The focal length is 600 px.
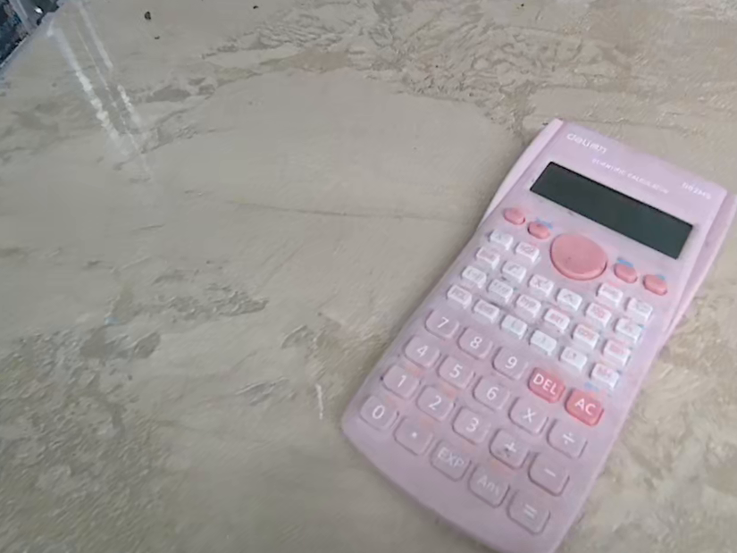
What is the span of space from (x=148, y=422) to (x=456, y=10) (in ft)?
0.830

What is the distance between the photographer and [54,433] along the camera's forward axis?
20.7 cm

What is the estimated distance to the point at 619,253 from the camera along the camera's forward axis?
198 millimetres

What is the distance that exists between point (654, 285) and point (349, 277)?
0.358ft

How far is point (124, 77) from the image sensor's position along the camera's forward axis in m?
0.326

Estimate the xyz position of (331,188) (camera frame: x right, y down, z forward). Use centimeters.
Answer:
(-1.2, -3.4, 25.9)

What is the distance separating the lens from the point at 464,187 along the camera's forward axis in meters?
0.250

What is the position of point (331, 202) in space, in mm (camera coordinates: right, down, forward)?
(-12, -28, 254)

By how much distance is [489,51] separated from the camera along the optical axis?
30.8 centimetres

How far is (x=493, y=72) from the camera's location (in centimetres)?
29.6

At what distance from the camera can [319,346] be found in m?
0.211

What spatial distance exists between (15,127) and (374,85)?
15.8cm

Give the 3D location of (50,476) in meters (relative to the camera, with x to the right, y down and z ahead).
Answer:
(-0.087, 0.054, 0.198)

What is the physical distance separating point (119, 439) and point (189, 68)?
0.189 metres

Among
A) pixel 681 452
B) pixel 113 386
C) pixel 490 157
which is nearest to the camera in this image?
pixel 681 452

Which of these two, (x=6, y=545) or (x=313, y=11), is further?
(x=313, y=11)

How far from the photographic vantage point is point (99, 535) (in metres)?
0.185

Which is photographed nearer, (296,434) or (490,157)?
(296,434)

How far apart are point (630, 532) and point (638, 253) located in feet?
0.288

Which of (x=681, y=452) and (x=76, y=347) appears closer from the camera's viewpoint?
(x=681, y=452)

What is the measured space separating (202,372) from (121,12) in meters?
0.240

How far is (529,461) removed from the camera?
0.166 m

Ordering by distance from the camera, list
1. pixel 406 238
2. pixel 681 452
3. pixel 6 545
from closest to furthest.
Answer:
pixel 681 452 < pixel 6 545 < pixel 406 238
